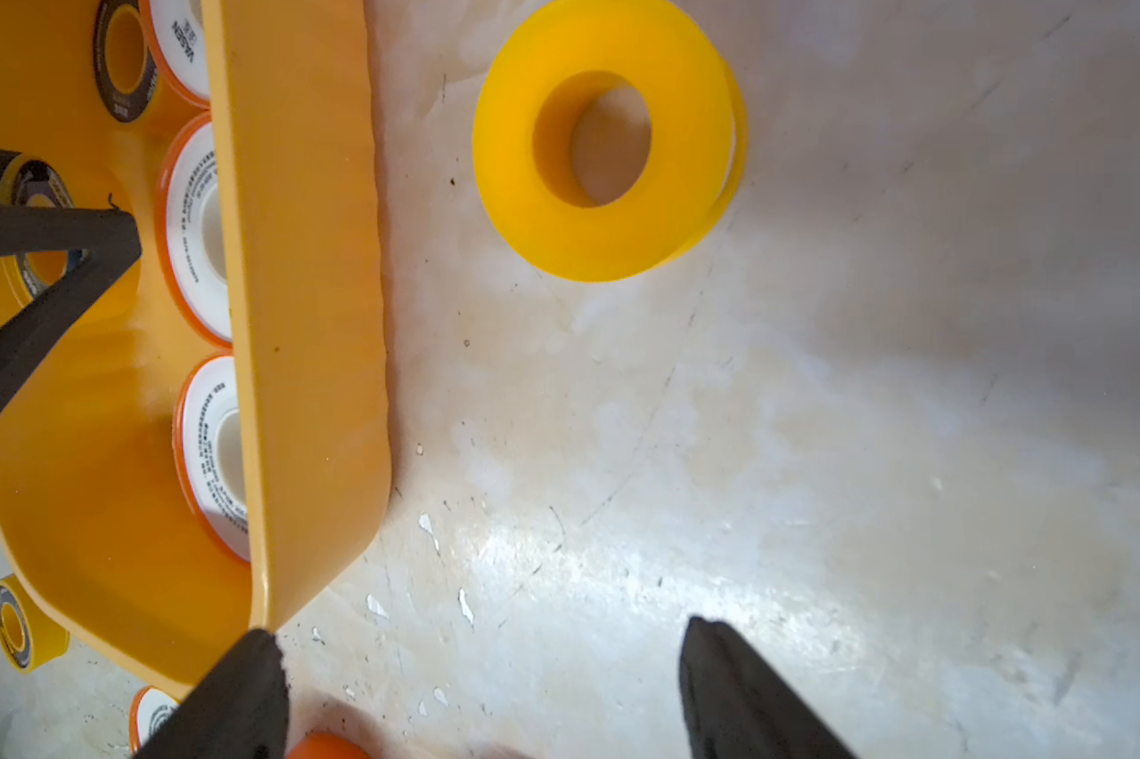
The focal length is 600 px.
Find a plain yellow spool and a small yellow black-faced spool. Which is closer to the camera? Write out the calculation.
Plain yellow spool: at (608, 35), depth ≈ 12.6 cm
Small yellow black-faced spool: at (127, 76), depth ≈ 22.9 cm
Comparison: 12.6 < 22.9
Closer to the camera: plain yellow spool
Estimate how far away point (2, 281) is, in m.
0.224
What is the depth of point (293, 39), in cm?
15.3
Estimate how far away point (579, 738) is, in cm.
18.3
